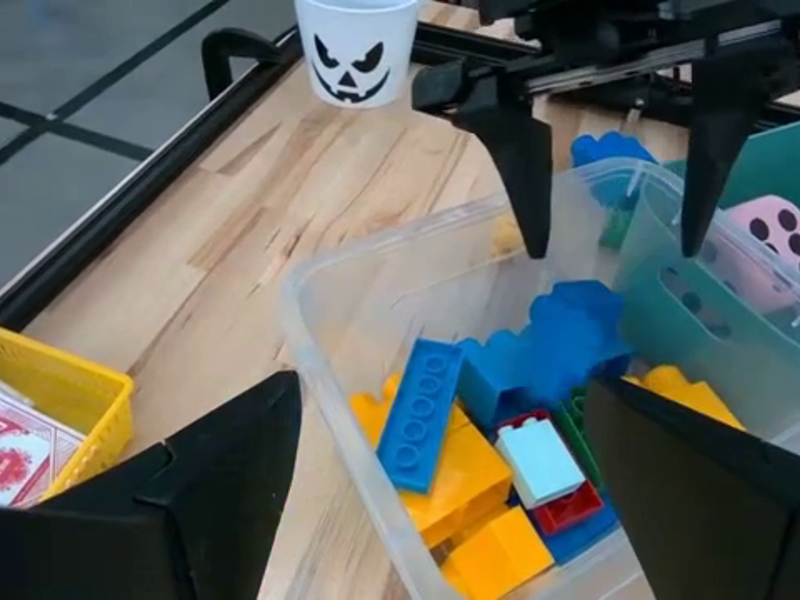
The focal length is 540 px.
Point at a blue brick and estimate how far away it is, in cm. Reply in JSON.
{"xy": [415, 430], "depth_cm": 29.9}
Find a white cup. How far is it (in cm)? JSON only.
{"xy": [355, 32], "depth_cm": 54.8}
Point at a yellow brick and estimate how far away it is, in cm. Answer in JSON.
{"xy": [504, 555], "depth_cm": 27.0}
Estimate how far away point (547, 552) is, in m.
0.27
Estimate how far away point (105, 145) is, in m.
1.91
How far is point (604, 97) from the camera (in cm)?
64.3
